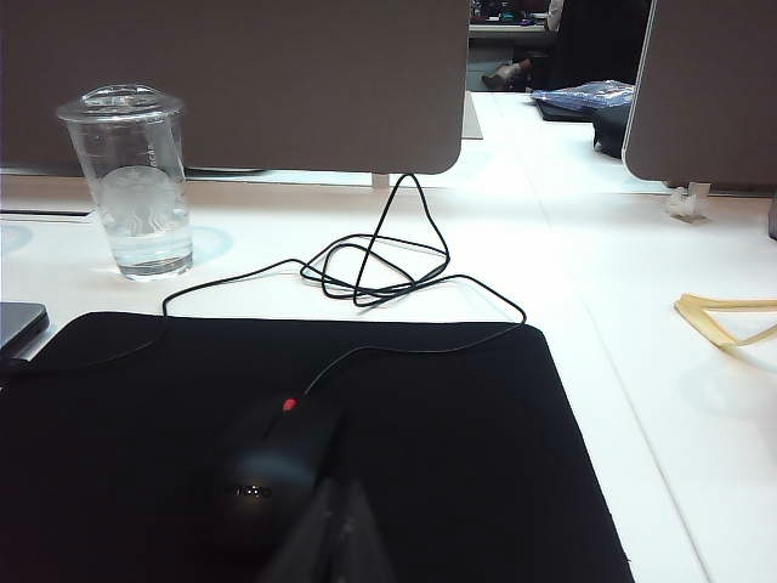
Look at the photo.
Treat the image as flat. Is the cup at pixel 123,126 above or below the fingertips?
Above.

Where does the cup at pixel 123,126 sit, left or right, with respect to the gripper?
Left.

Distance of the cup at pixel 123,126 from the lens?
41.9 cm.

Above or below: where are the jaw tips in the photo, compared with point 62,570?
Above.

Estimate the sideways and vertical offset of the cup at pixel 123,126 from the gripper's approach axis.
Left: 20.4 cm; down: 3.2 cm.

